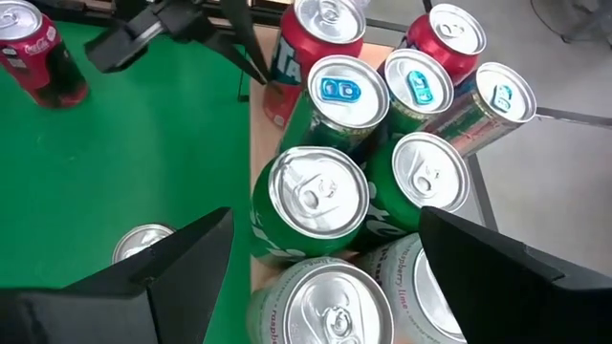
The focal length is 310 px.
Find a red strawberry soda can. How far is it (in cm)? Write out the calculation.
Pixel: (445, 33)
Edges: (417, 18), (477, 60)
Size in the image = √((477 - 417)² + (60 - 18)²) = 73 px
True size ≈ 6.1 cm
Distance = focal length × true size / size in the image = 310 × 6.1 / 73 = 25.9 cm
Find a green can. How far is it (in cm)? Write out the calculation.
Pixel: (309, 202)
Edges: (251, 207), (367, 204)
Size in the image = √((367 - 251)² + (207 - 204)²) = 116 px
True size ≈ 6.5 cm
Distance = focal length × true size / size in the image = 310 × 6.5 / 116 = 17.4 cm
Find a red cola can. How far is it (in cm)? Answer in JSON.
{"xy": [36, 61], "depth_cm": 32.6}
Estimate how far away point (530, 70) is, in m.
2.152
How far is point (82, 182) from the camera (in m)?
0.380
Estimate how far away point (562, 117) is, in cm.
204.8
